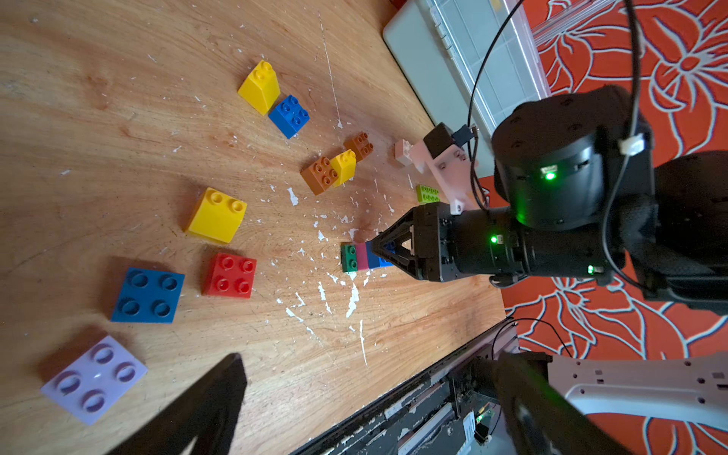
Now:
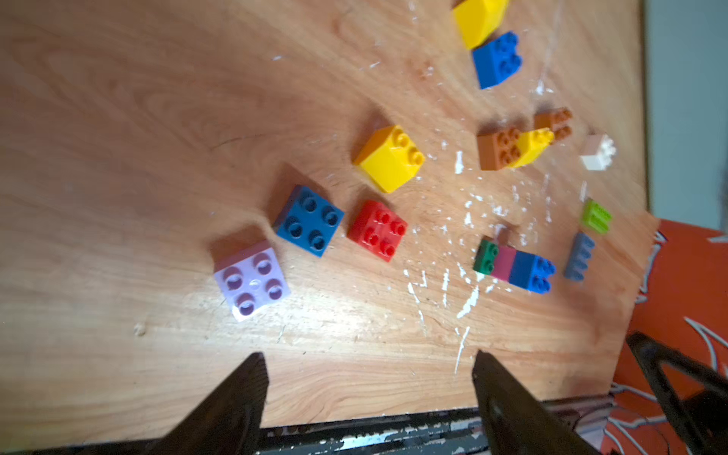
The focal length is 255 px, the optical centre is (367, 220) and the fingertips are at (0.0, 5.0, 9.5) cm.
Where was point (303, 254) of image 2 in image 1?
[155, 329]
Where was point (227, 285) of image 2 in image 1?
[61, 392]
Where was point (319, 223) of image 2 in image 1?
[157, 293]
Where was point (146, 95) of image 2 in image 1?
out of view
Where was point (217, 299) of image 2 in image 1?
[57, 421]
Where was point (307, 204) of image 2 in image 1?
[137, 281]
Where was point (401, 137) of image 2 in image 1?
[214, 195]
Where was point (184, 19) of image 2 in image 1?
out of view
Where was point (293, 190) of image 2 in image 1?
[123, 276]
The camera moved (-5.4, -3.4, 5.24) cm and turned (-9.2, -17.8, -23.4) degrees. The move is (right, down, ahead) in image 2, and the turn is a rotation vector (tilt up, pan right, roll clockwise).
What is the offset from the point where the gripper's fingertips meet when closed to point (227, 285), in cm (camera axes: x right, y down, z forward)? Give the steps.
Match in image 1: (61, 392)
Lens distortion: small, but non-square pixels can throw off triangulation
Depth by eye ≈ 13.3 cm
Right of the camera ≈ -7.3 cm
Down from the camera ≈ 3.2 cm
Offset = (right, down, depth) - fingertips = (-7.3, 3.2, 13.3) - (0.0, 5.0, 9.5) = (-7.3, -1.8, 3.8) cm
Between the fingers? no
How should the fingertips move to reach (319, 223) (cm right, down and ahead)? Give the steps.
Match in image 1: (157, 293)
Lens distortion: small
With the camera's turn undone = (157, 293) rotated by (9.2, 17.8, 23.4) degrees = (264, 184)
Parallax in x = 264 - 319 = -55 px
Pixels from centre = 264 - 367 = -103 px
Depth = (focal length * move right - pixels from centre * move ahead) / parallax = (255 * (-5.4) - (-103) * 5.24) / (-55) = (-1377 - (-539.72)) / (-55) = -837.28 / (-55) = 15.2 cm
Right of the camera = (x - centre x) * depth / focal length = (319 - 367) * 15.2 / 255 = -2.9 cm
Down from the camera = (y - centre y) * depth / focal length = (223 - 220) * 15.2 / 255 = 0.2 cm
Offset = (right, down, depth) - fingertips = (-2.9, 0.2, 15.2) - (0.0, 5.0, 9.5) = (-2.9, -4.8, 5.7) cm
Between the fingers? no
